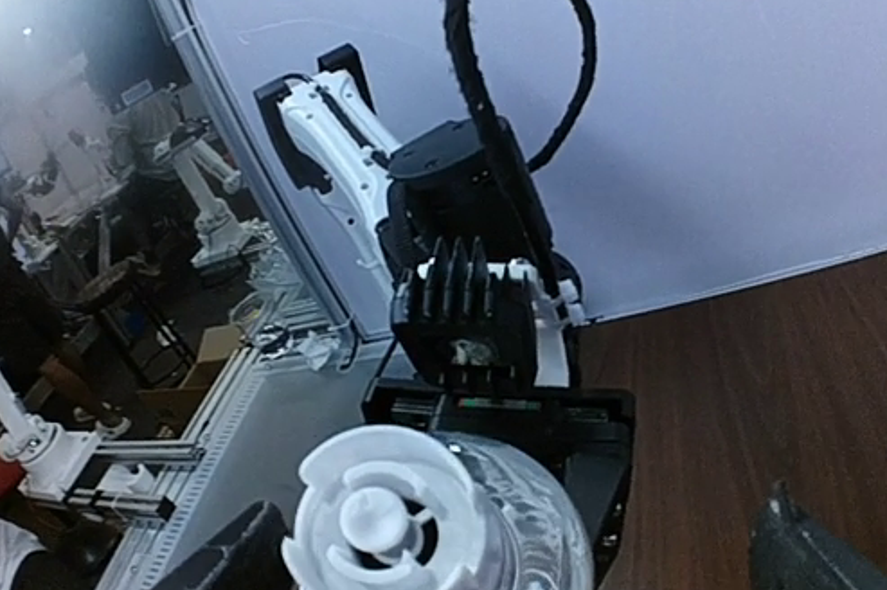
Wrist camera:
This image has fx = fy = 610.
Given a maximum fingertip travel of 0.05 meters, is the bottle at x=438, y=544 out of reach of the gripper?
no
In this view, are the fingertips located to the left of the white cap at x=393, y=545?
no
